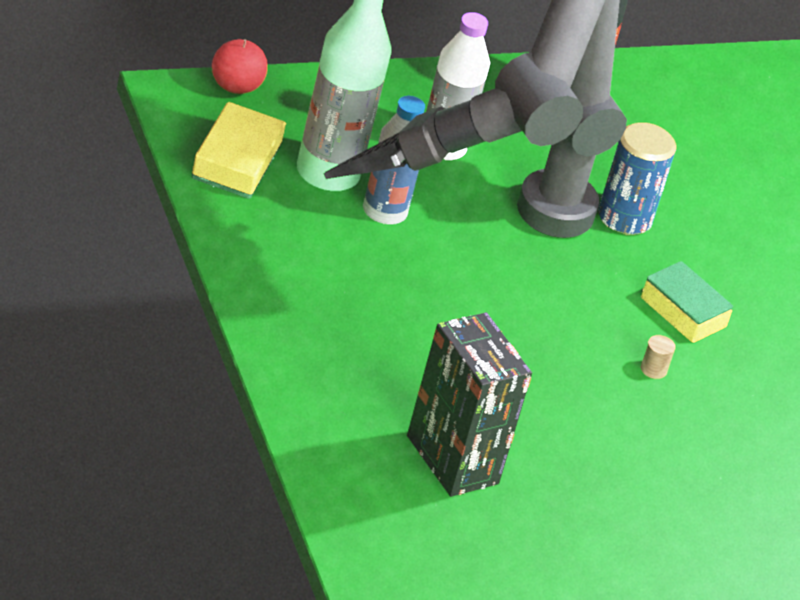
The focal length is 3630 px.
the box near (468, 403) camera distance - 379 cm
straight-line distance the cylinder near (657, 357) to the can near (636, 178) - 25 cm
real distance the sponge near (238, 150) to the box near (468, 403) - 54 cm
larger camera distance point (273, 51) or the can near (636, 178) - Point (273, 51)
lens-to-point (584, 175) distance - 418 cm
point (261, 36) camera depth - 578 cm
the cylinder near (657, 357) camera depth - 405 cm
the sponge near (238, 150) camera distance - 417 cm
